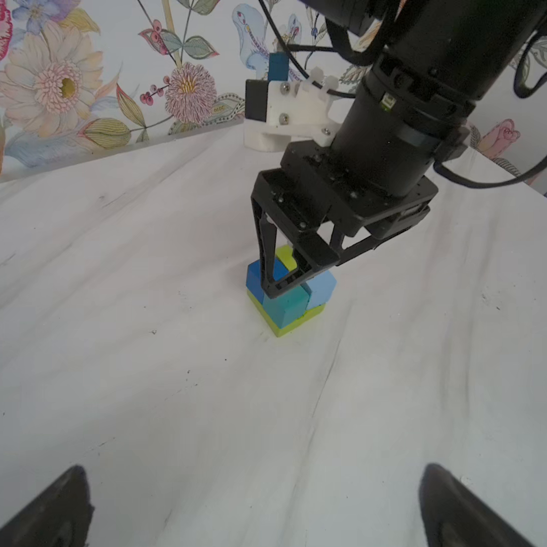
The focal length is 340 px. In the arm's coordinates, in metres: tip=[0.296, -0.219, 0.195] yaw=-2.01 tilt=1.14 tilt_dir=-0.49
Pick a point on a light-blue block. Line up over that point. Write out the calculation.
Light-blue block: at (322, 290)
Going straight down, the gripper lands at: (226, 544)
Offset right in the image ≈ 0.083 m
Offset up in the image ≈ 0.185 m
Image right, in the arm's axes = (cos(yaw), sin(yaw)) = (cos(-2.01), sin(-2.01)) = (-0.425, -0.905)
Image up, in the arm's axes = (-sin(yaw), cos(yaw)) = (0.905, -0.425)
Move = offset right · image right + offset up · image up = 0.083 · (-0.425, -0.905) + 0.185 · (0.905, -0.425) = (0.132, -0.154) m
Goal = tip + move = (0.296, -0.219) + (0.132, -0.154) = (0.428, -0.373) m
Length of the move = √(0.132² + (-0.154)²) = 0.203 m
Already lined up (within 0.02 m)? 0.203 ≥ 0.02, so no
